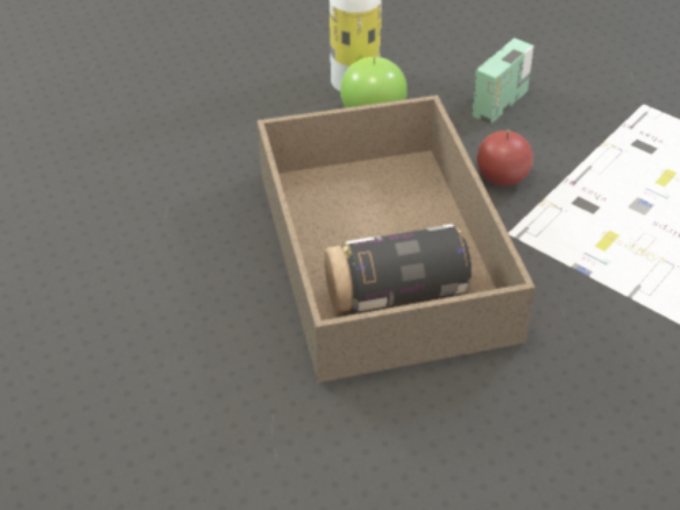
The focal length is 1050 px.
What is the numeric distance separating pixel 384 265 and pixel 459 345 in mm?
101

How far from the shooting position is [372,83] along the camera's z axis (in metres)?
1.19

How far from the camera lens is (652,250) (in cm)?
107.8

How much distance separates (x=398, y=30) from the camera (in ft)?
4.53

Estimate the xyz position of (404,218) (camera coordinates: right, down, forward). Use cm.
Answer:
(6.8, -3.8, 111.2)

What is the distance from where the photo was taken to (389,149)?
1178 mm

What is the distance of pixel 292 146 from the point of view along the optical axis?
1145mm

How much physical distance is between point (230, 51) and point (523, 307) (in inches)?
23.05

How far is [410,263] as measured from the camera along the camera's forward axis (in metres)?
0.98

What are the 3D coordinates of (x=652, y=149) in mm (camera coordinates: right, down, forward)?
(360, -121, 1197)

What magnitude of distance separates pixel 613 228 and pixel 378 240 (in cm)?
27.6

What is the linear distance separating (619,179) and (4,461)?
27.28 inches

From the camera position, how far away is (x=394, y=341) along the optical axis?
94.6 centimetres

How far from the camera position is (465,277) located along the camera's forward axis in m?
0.99
